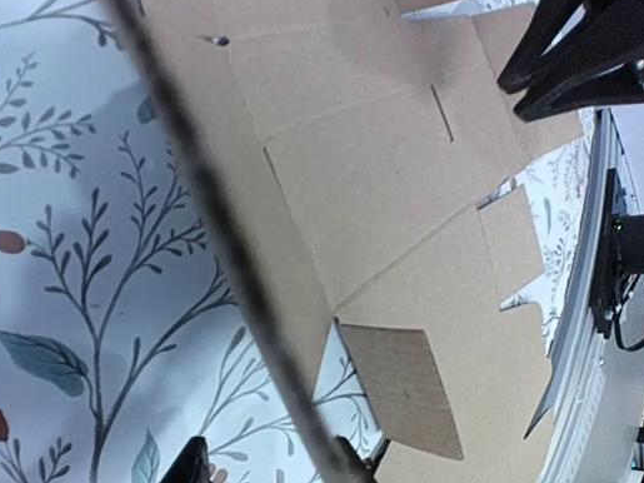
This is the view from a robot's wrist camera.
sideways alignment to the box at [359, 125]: Right by 3.6 centimetres
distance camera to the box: 16.5 centimetres
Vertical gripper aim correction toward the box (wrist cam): Up
